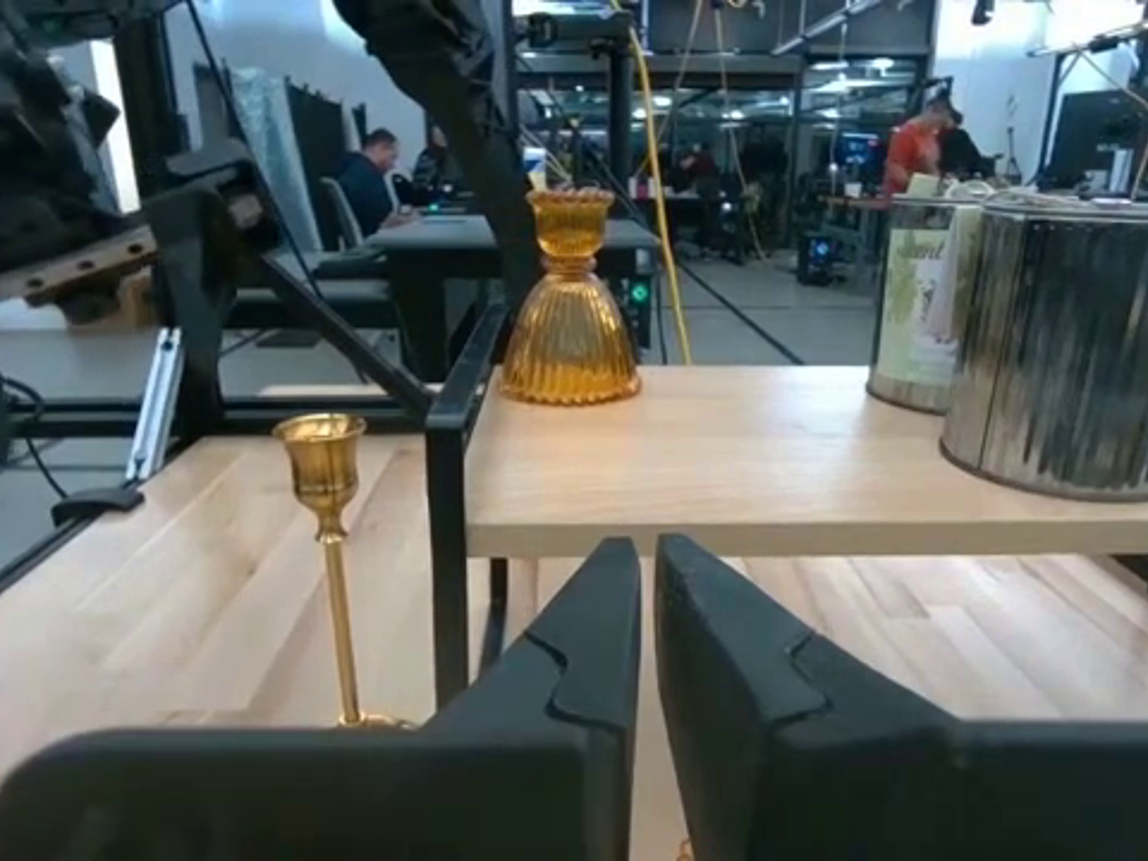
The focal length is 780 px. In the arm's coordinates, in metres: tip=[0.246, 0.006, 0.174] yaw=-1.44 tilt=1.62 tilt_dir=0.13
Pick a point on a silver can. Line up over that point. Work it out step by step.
Silver can: pixel (1110, 273)
Where the gripper would land: below the picture
Gap right in the picture ≈ 0.152 m
Gap up in the picture ≈ 0.141 m
Picture right, in the arm's axes = (cos(yaw), sin(yaw)) = (cos(-1.44), sin(-1.44)) = (0.130, -0.991)
Picture up, in the arm's axes = (-sin(yaw), cos(yaw)) = (0.991, 0.130)
Move = gap right × picture right + gap up × picture up = 0.152 × (0.130, -0.991) + 0.141 × (0.991, 0.130) = (0.159, -0.132) m
Target = tip + move = (0.246, 0.006) + (0.159, -0.132) = (0.405, -0.126) m
Distance to move = √(0.159² + (-0.132)²) = 0.207 m
Lined up to begin with (within 0.02 m)? 0.207 ≥ 0.02, so no
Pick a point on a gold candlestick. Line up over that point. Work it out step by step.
Gold candlestick: pixel (319, 438)
Where the gripper would land: below the picture
Gap right in the picture ≈ -0.103 m
Gap up in the picture ≈ 0.163 m
Picture right, in the arm's axes = (cos(yaw), sin(yaw)) = (cos(-1.44), sin(-1.44)) = (0.130, -0.991)
Picture up, in the arm's axes = (-sin(yaw), cos(yaw)) = (0.991, 0.130)
Move = gap right × picture right + gap up × picture up = -0.103 × (0.130, -0.991) + 0.163 × (0.991, 0.130) = (0.148, 0.123) m
Target = tip + move = (0.246, 0.006) + (0.148, 0.123) = (0.394, 0.129) m
Distance to move = √(0.148² + 0.123²) = 0.192 m
Lined up to begin with (within 0.02 m)? 0.192 ≥ 0.02, so no
